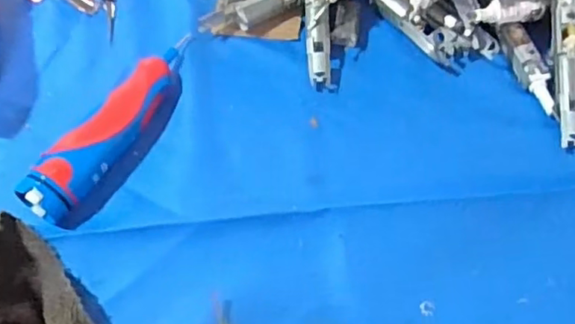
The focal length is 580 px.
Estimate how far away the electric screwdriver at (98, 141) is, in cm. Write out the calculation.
Edges: (25, 205), (191, 38)
True span across the view ≈ 15.3 cm
Span in the image = √((191 - 25)² + (205 - 38)²) = 235 px
Distance = focal length · true span / span in the image = 580 · 15.3 / 235 = 37.8 cm
